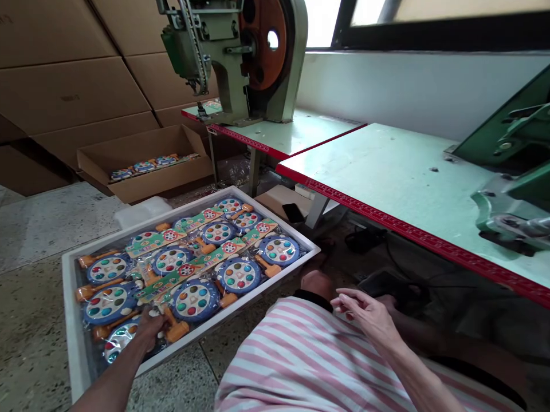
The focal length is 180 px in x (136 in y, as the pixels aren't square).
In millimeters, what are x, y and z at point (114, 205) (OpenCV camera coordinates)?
(-1351, -10, 1372)

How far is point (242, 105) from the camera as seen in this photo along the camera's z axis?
84.3 centimetres

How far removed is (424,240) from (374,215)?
10.2cm

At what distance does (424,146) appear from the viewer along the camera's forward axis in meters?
0.629

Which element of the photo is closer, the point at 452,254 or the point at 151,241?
the point at 452,254

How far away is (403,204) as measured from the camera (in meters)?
0.426

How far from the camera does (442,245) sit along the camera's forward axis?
14.52 inches

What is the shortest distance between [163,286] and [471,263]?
2.698 ft

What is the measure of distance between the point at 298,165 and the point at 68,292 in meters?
0.972

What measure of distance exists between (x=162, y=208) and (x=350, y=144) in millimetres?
996

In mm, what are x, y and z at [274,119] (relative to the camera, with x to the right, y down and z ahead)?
(-9, -578, 915)

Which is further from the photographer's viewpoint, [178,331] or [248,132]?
[248,132]

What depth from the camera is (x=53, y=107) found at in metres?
0.848

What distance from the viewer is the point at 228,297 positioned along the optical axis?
592 mm

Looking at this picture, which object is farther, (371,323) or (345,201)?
(345,201)

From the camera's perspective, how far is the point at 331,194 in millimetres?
468

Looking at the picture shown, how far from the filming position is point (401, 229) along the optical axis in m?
0.400

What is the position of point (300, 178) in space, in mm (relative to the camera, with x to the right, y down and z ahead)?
(68, -102, 508)

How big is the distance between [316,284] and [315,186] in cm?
39.6

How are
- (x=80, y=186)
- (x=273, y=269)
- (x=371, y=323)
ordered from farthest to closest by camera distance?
(x=80, y=186)
(x=273, y=269)
(x=371, y=323)

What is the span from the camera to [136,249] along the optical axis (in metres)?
0.699

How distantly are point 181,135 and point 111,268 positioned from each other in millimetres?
1325

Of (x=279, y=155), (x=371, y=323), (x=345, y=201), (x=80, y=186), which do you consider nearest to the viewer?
(x=371, y=323)
